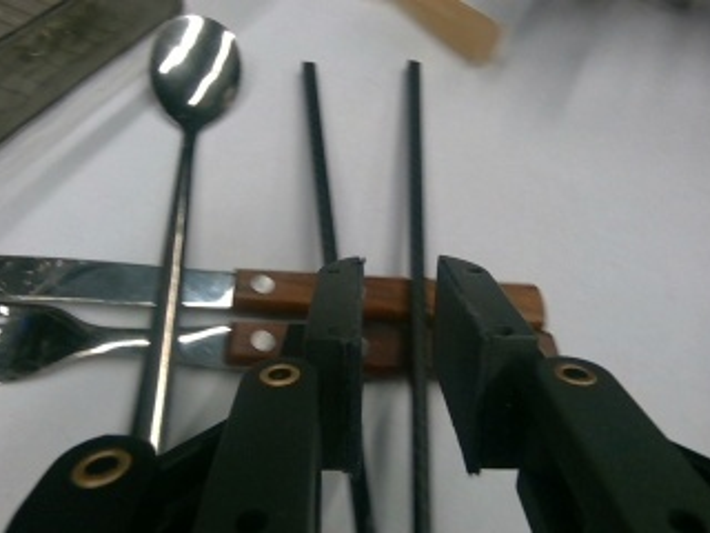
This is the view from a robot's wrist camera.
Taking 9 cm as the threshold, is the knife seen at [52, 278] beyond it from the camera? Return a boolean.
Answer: True
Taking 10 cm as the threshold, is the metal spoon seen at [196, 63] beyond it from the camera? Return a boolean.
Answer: True
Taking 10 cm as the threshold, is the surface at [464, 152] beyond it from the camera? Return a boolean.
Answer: True
